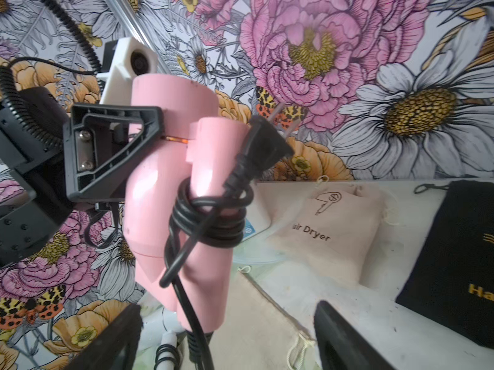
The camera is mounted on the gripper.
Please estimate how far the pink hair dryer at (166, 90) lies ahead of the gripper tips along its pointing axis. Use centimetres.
9.7 cm
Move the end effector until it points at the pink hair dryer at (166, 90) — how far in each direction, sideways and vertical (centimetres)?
left by 4.3 cm, then up by 8.3 cm
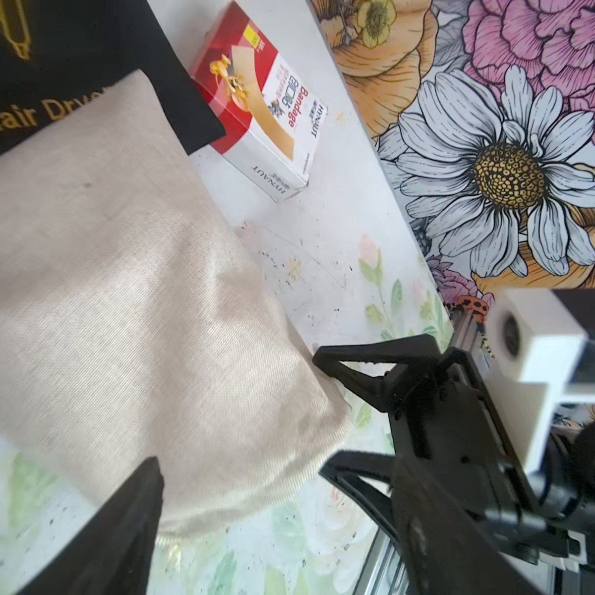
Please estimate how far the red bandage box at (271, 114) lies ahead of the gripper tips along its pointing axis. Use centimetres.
28.7 cm
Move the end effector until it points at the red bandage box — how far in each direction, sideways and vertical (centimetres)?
left by 1.1 cm, then up by 8.2 cm
